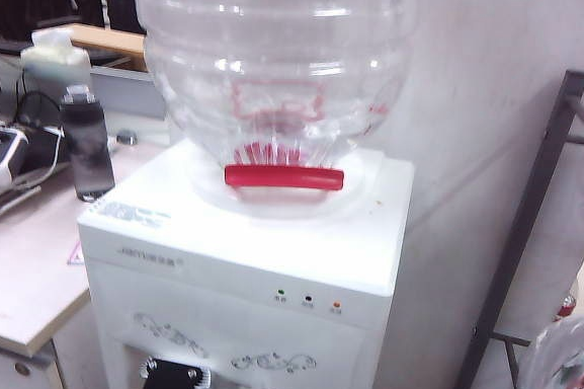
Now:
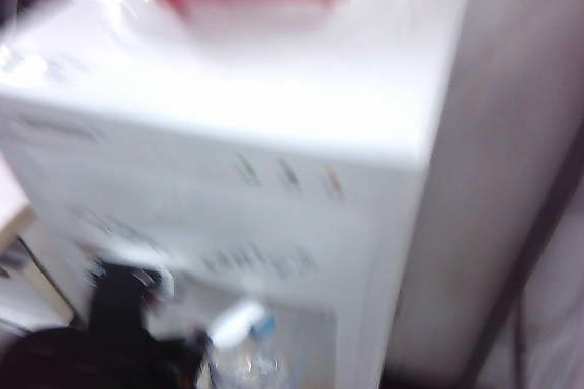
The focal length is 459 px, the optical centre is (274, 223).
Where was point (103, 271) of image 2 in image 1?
[154, 364]
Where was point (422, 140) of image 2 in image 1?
[390, 281]
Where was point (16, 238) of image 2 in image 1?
[49, 339]
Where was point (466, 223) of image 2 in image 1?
[418, 349]
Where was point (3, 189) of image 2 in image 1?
[41, 297]
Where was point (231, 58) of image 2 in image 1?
[268, 220]
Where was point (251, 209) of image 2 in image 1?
[276, 319]
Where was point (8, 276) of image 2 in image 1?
[28, 374]
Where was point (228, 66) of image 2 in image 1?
[267, 226]
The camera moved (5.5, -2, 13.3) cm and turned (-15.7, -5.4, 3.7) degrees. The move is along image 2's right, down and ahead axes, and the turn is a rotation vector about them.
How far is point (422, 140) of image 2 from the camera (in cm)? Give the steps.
In image 1: (390, 281)
Lens distortion: small
With the camera's turn undone = (390, 281) rotated by (15.7, 5.4, -3.7) degrees = (438, 145)
Shift in x = 438 - 422 = 16 px
Pixels from centre = 438 - 274 = 164 px
Depth = (focal length * move right - pixels from centre * move ahead) / shift = (459 * 5.5 - 164 * 13.3) / 16 = (2524.5 - 2181.2) / 16 = 343.3 / 16 = 21.5 cm
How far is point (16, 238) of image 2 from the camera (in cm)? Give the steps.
In image 1: (49, 339)
Lens distortion: small
With the camera's turn undone = (49, 339) rotated by (15.7, 5.4, -3.7) degrees = (110, 221)
Shift in x = 110 - 16 = 94 px
Pixels from centre = 110 - 274 = -164 px
Depth = (focal length * move right - pixels from centre * move ahead) / shift = (459 * 5.5 - (-164) * 13.3) / 94 = (2524.5 - (-2181.2)) / 94 = 4705.7 / 94 = 50.1 cm
